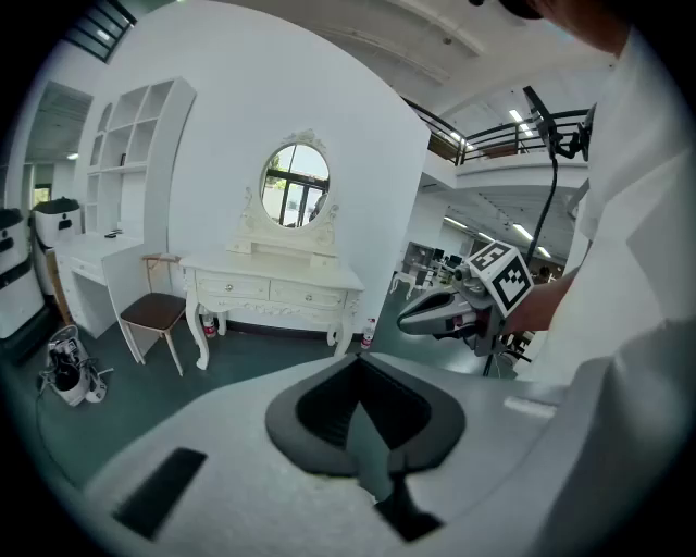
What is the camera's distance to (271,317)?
56.75 inches

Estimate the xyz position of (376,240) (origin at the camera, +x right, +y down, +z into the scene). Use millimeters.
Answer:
(225, -321, 1393)

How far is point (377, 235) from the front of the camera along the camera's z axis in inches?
54.20

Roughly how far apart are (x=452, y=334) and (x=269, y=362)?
4.610ft

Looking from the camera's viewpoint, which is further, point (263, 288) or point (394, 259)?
point (394, 259)

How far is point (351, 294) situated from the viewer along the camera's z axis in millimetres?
973

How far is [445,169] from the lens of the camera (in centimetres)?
302.3

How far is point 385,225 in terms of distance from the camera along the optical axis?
1368 mm

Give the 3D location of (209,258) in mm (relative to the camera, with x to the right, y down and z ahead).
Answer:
(-829, -115, 784)

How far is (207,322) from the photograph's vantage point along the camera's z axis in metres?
1.114

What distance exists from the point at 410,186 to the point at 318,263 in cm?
106.0

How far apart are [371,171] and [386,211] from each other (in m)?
0.353

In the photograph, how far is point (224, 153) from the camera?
0.846 metres

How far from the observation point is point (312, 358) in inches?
53.64

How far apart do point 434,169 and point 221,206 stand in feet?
12.696

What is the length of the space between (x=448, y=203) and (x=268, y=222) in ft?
16.593

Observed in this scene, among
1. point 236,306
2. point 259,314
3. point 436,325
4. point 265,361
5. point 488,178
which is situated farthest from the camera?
point 488,178

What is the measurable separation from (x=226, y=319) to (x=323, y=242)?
116.2 cm

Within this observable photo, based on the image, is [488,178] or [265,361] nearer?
[265,361]

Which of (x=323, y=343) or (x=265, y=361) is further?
(x=323, y=343)

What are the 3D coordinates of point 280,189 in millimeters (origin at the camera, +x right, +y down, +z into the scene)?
(-521, -650, 1070)

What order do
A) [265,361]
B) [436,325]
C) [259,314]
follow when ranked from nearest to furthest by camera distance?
[436,325], [265,361], [259,314]

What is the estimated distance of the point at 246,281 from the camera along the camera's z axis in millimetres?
788
